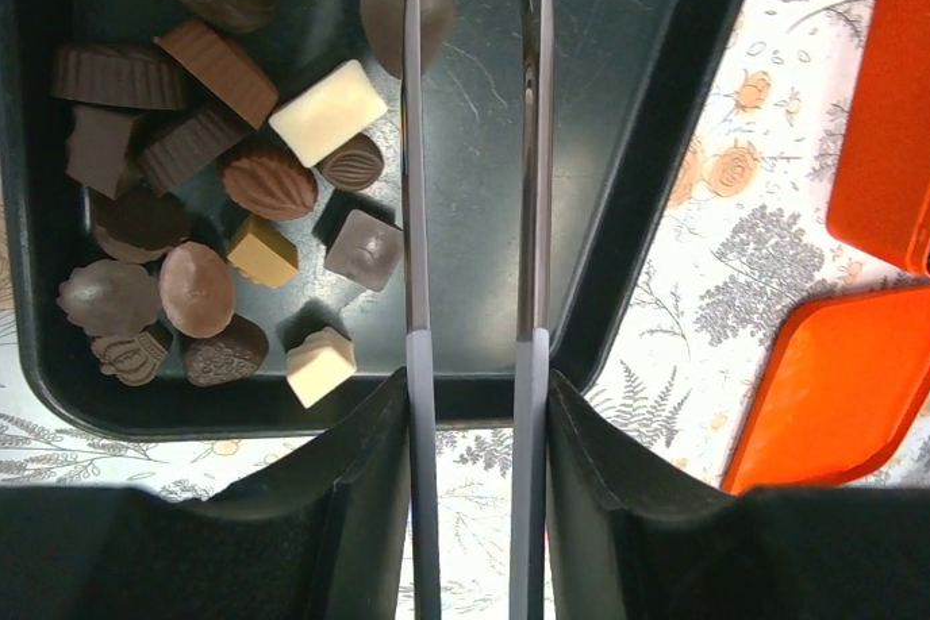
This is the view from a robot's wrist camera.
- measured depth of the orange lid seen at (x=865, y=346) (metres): 0.414
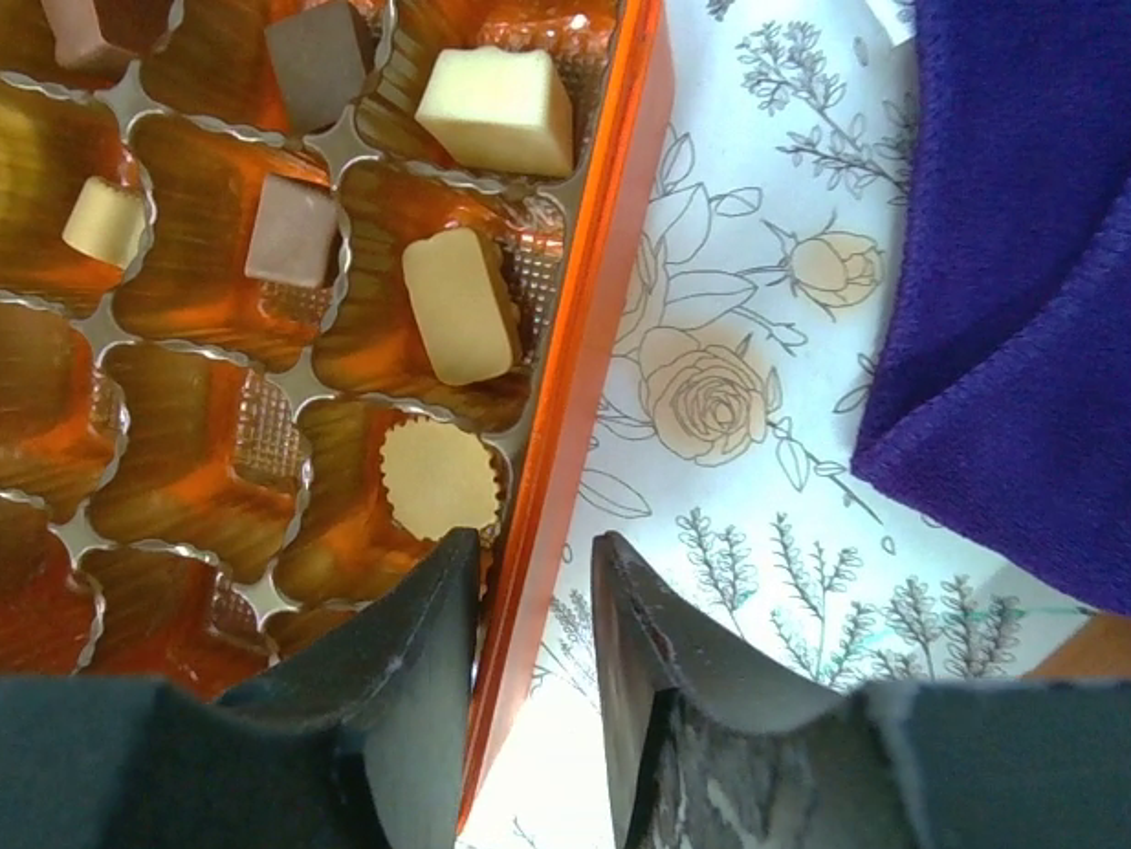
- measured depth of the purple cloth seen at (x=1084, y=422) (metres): 0.140
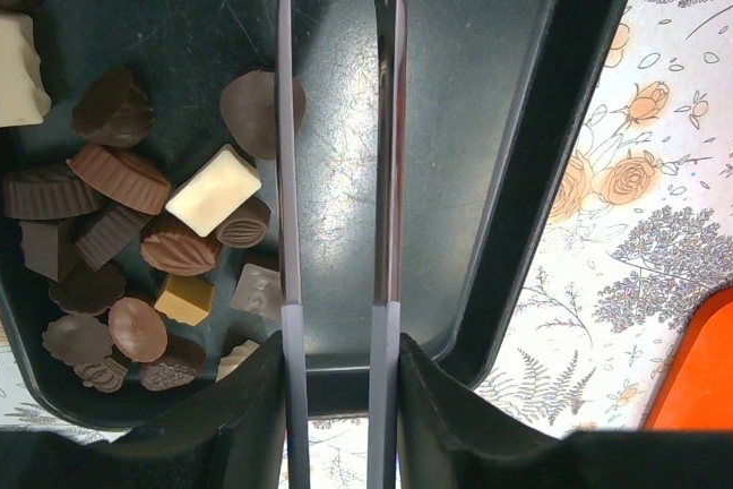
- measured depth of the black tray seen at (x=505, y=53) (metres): 0.201
